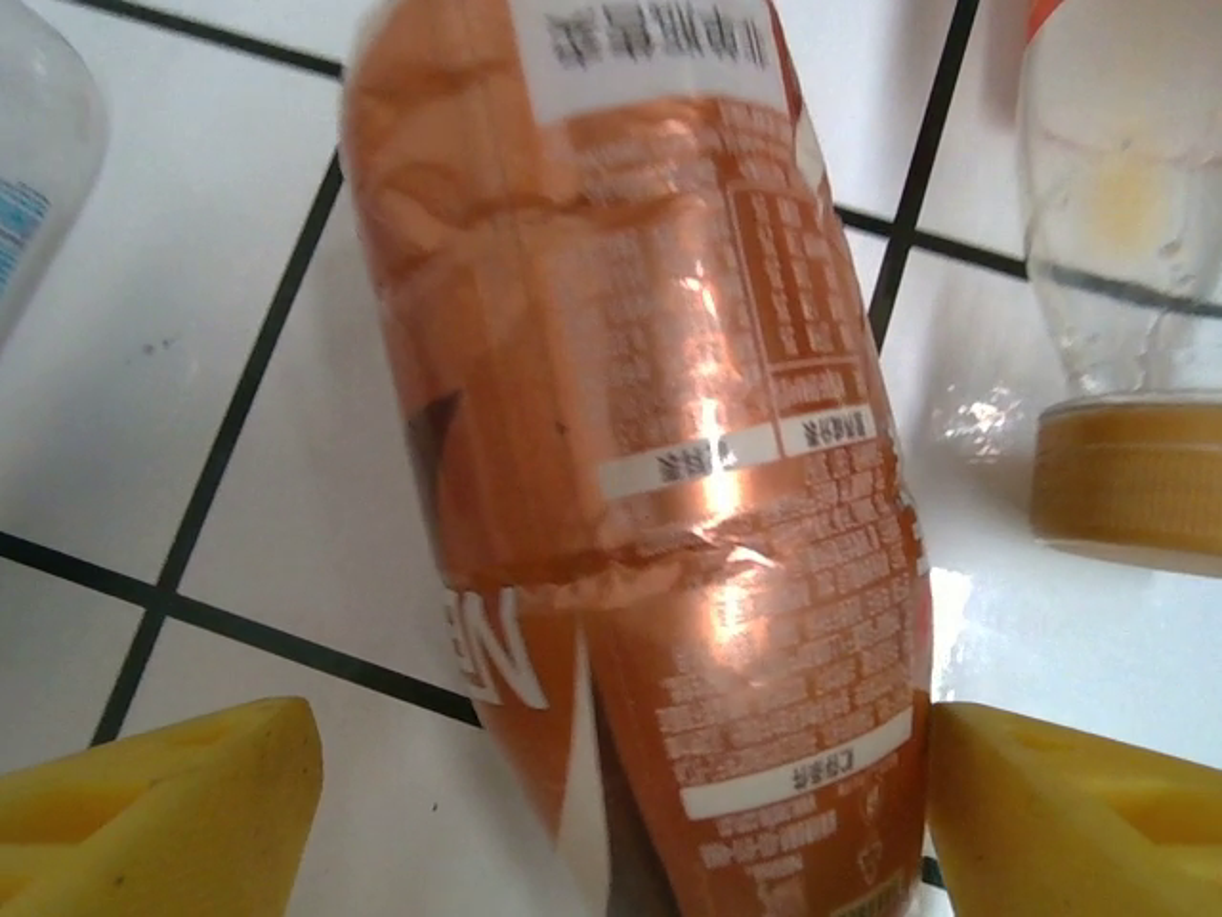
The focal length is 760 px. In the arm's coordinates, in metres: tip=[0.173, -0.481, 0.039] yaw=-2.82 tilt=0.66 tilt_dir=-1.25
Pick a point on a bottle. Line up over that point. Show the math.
Bottle: at (52, 113)
Spot straight below the gripper: (617, 710)
Gap right in the image ≈ -0.096 m
Gap up in the image ≈ 0.098 m
Image right, in the arm's axes = (cos(yaw), sin(yaw)) = (cos(-2.82), sin(-2.82)) = (-0.949, -0.316)
Image up, in the arm's axes = (-sin(yaw), cos(yaw)) = (0.316, -0.949)
Move = gap right × image right + gap up × image up = -0.096 × (-0.949, -0.316) + 0.098 × (0.316, -0.949) = (0.122, -0.063) m
Target = tip + move = (0.173, -0.481) + (0.122, -0.063) = (0.295, -0.544) m
Length of the move = √(0.122² + (-0.063)²) = 0.137 m
Already lined up (within 0.02 m)? 0.137 ≥ 0.02, so no
